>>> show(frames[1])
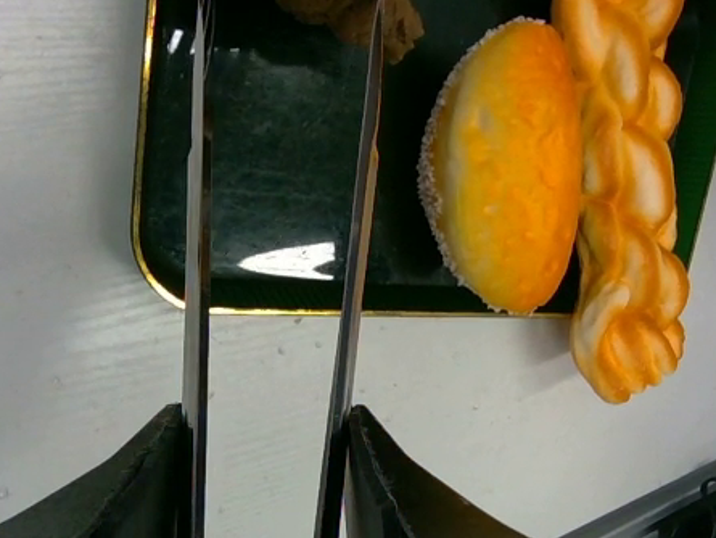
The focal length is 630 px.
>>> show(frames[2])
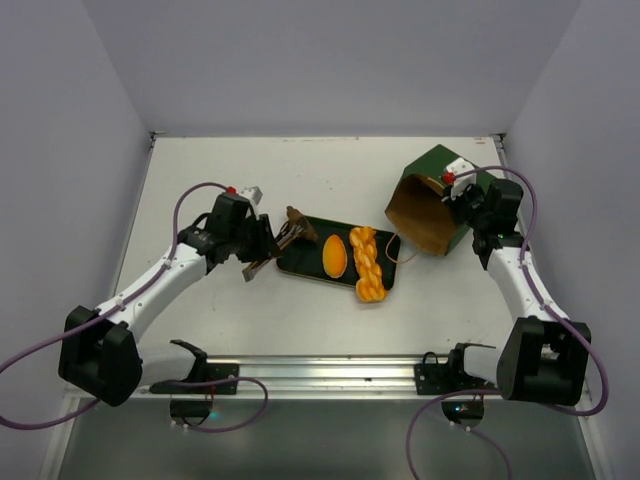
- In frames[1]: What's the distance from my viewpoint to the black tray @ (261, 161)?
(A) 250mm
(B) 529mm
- (A) 250mm
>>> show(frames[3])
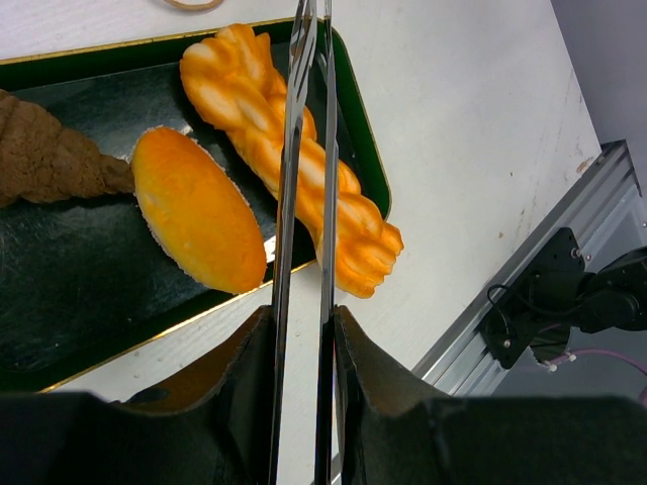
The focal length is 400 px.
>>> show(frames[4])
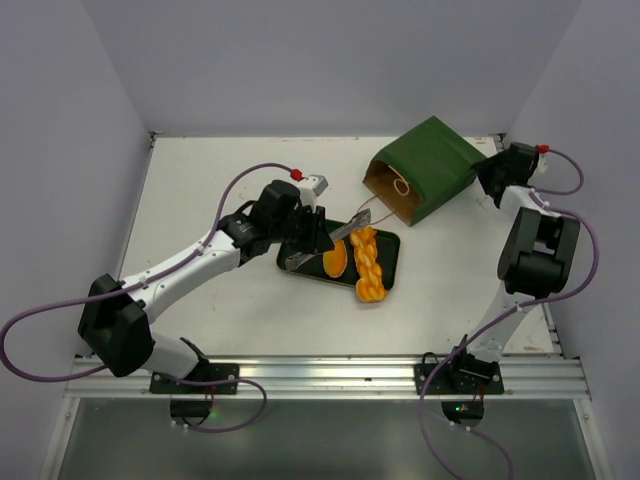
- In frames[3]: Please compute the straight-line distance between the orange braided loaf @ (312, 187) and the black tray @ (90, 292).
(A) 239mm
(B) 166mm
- (B) 166mm
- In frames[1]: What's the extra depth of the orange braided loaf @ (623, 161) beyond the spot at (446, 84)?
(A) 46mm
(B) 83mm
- (A) 46mm
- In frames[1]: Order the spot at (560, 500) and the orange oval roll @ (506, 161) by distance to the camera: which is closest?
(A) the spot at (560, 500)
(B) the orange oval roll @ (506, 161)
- (B) the orange oval roll @ (506, 161)
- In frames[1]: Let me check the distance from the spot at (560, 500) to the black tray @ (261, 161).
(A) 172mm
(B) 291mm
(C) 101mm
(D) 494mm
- (B) 291mm
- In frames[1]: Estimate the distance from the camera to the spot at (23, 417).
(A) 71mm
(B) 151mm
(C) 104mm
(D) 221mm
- (D) 221mm
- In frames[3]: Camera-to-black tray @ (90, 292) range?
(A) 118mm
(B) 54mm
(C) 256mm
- (C) 256mm
